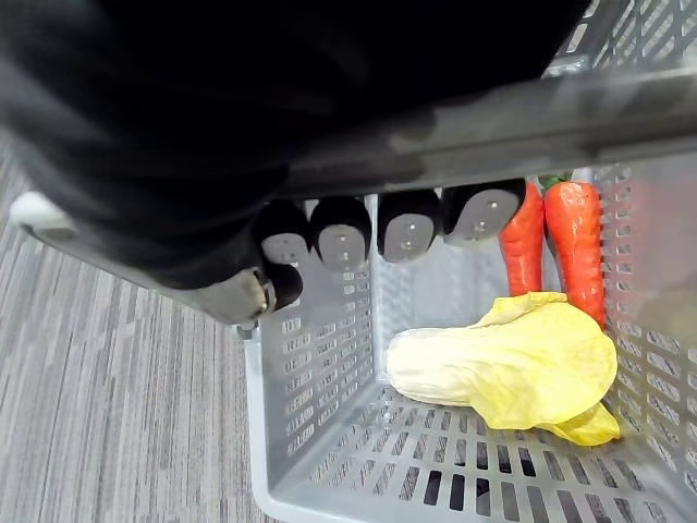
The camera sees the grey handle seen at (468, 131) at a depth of 63 millimetres.
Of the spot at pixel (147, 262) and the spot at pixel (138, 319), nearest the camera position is the spot at pixel (147, 262).
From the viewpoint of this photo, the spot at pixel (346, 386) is 305 millimetres away.
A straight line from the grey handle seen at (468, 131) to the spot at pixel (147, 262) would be 71 millimetres long.
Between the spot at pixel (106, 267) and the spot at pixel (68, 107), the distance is 44 millimetres.
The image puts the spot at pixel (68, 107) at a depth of 44 millimetres.
